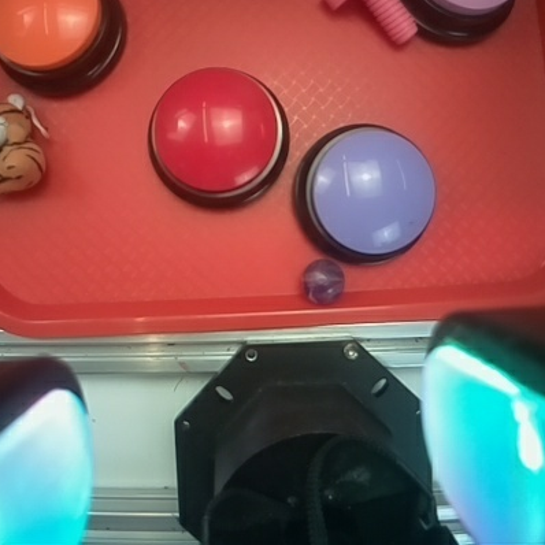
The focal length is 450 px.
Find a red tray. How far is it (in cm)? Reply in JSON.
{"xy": [97, 254], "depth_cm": 28.8}
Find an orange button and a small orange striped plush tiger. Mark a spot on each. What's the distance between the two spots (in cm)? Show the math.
Orange button: pixel (43, 7), depth ~ 25.9 cm
Small orange striped plush tiger: pixel (8, 155), depth ~ 25.8 cm
Gap in the image plane ~ 9.0 cm
Depth gap = 25.9 - 25.8 = 0.1 cm
Total distance = sqrt(gap in the image plane**2 + depth gap**2) = sqrt(9.0**2 + 0.1**2) = 9.0 cm
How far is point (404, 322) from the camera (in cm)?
28.7
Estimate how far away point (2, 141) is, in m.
0.259
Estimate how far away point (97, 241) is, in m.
0.288
